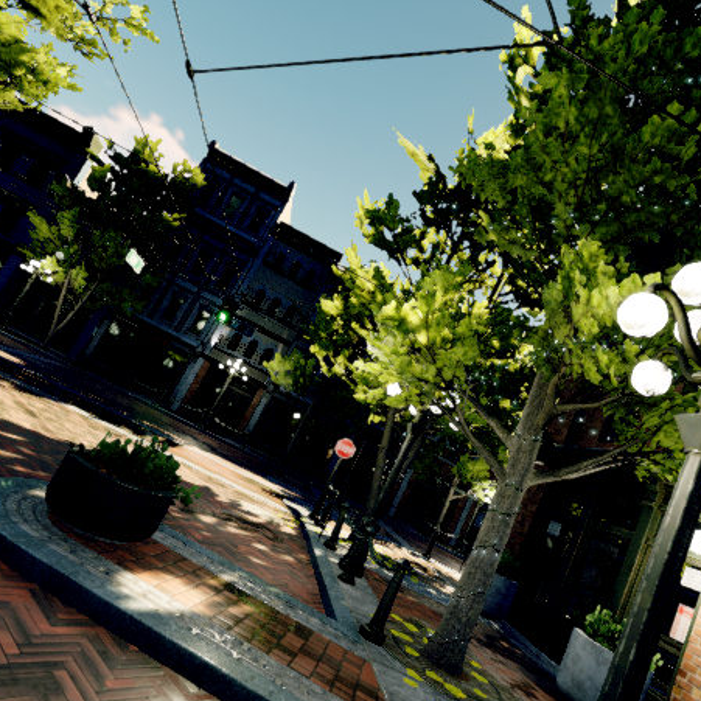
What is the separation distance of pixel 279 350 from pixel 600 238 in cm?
2414

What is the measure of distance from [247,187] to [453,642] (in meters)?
28.2

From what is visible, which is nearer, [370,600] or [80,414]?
[370,600]

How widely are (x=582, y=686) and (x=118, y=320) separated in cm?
2499

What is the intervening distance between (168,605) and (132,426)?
424 inches

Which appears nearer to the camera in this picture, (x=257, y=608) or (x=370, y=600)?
(x=257, y=608)

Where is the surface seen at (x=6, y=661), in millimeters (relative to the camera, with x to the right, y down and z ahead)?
(-1768, 1608, 2545)

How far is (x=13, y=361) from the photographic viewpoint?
15.0m

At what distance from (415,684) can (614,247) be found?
4.76m

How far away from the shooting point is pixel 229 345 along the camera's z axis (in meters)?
28.3

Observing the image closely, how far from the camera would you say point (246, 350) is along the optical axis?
28.4m

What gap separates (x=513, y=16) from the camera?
146 inches

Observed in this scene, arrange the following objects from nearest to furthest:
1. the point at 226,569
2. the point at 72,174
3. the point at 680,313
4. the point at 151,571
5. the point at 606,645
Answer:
the point at 680,313 → the point at 151,571 → the point at 226,569 → the point at 606,645 → the point at 72,174

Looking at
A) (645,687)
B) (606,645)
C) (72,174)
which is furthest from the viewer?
(72,174)

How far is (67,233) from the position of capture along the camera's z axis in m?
22.6

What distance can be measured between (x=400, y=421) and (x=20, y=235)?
82.5ft

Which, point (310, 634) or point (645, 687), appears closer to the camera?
point (310, 634)

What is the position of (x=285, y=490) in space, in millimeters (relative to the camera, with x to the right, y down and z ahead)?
(-2111, 4594, 16100)

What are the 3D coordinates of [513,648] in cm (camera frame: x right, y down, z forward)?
(279, 509, 820)

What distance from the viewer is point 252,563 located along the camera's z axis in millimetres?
6319

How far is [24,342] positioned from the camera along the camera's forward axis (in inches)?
863

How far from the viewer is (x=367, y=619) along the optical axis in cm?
576

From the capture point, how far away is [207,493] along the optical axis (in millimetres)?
9402
